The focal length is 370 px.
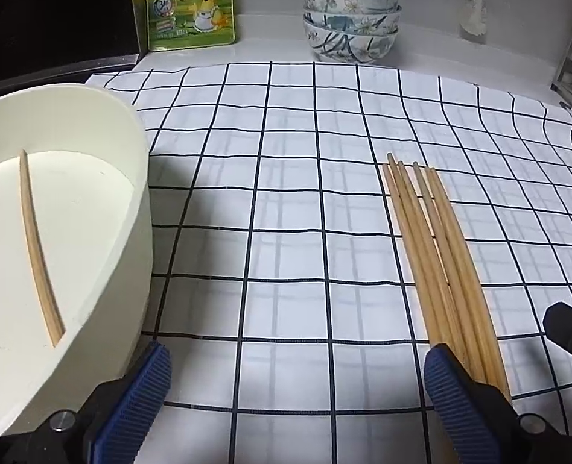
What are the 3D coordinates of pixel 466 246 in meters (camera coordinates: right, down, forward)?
(0.124, 0.009, 0.232)

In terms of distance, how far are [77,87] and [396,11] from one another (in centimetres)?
33.9

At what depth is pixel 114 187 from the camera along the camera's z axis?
9.03 inches

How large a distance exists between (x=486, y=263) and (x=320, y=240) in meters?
0.12

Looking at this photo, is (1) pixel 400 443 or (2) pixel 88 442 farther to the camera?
(1) pixel 400 443

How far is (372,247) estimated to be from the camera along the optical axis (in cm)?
23.4

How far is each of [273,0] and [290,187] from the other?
353mm

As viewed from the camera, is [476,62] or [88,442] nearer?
[88,442]

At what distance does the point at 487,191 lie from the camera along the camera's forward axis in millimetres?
279

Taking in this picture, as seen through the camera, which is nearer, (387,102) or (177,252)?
(177,252)

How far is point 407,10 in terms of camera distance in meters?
0.45

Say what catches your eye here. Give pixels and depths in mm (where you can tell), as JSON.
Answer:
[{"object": "loose chopsticks", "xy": [444, 266], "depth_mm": 223}, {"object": "bowls", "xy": [352, 22], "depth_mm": 353}, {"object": "cloth", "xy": [299, 206], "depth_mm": 256}, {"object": "tub", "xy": [112, 236]}]

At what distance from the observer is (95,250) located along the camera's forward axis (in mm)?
195

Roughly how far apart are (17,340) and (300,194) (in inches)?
8.18

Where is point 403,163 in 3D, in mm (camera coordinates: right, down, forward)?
(96, -57, 289)

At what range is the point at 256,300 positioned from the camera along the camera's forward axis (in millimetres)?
205

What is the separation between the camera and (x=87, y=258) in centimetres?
19.1

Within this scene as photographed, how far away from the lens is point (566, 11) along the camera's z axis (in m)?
0.39
